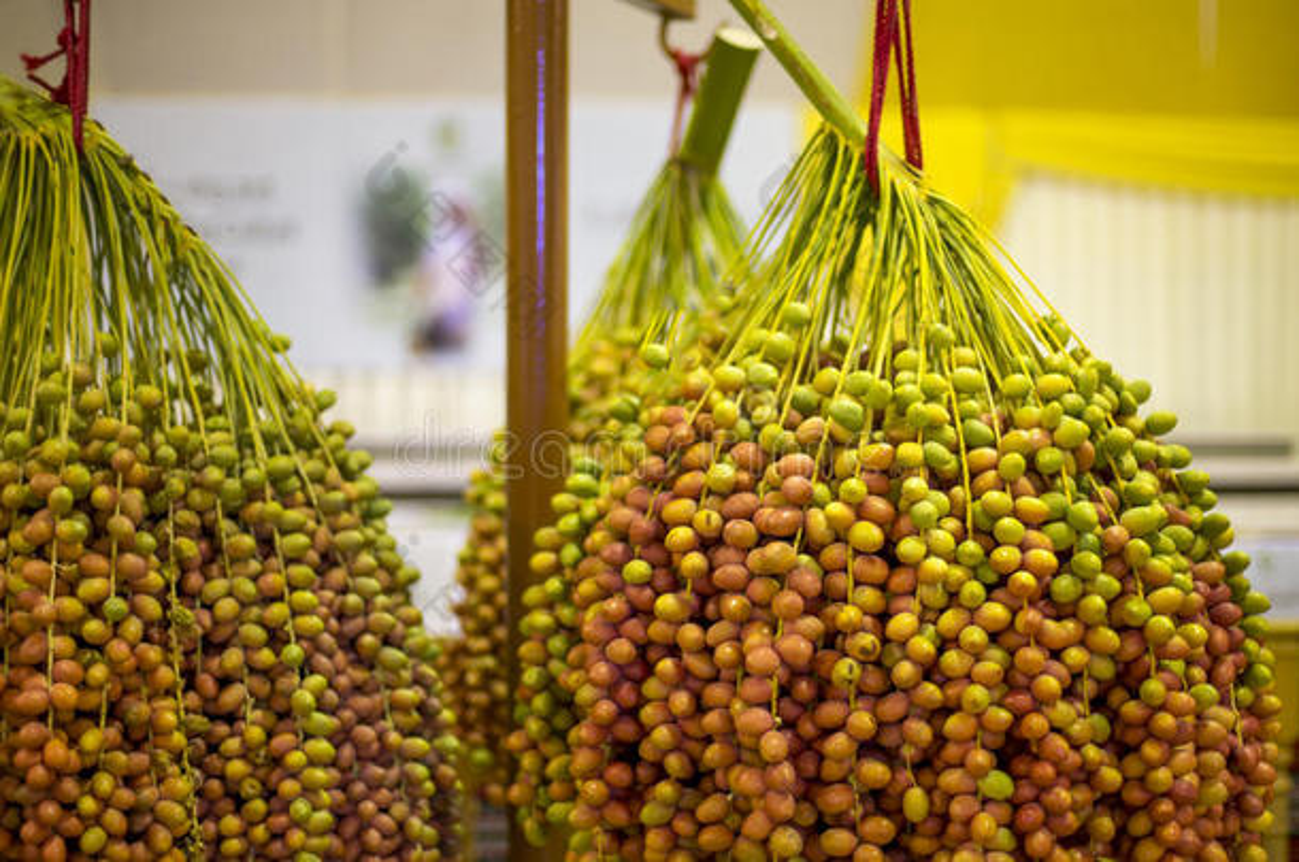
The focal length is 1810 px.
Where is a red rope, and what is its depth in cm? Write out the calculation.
Location: (682, 90)
Opposite edges: (673, 154), (688, 52)
Apparent size = √((688 - 673)² + (154 - 52)²) = 103 px
Physical size ≈ 9.7 cm
Depth = focal length × physical size / apparent size = 1810 × 9.7 / 103 = 170.5 cm
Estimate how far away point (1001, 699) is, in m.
1.265
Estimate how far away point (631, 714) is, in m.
1.334
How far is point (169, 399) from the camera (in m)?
1.375
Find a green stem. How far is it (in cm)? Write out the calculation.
Location: (718, 98)
Opposite edges: (697, 167), (740, 30)
Apparent size = √((740 - 697)² + (167 - 30)²) = 144 px
Physical size ≈ 12.8 cm
Depth = focal length × physical size / apparent size = 1810 × 12.8 / 144 = 160.9 cm
